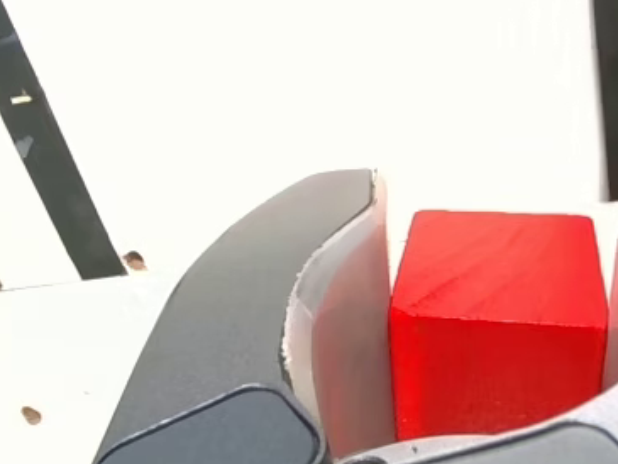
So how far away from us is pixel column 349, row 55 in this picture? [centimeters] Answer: 19.6cm
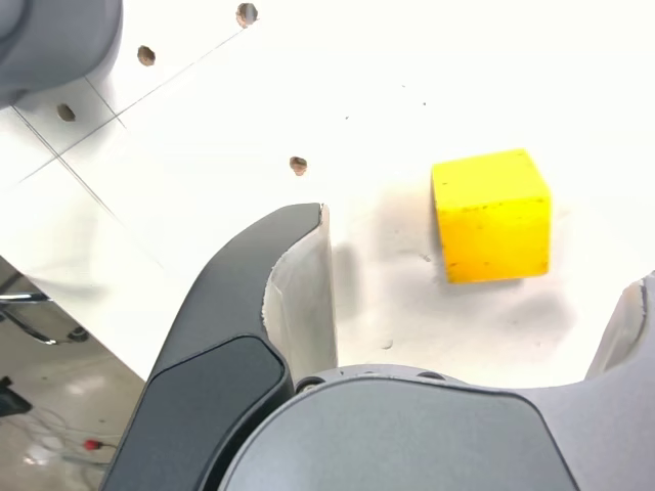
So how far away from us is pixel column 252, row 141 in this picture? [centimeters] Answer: 19.6cm
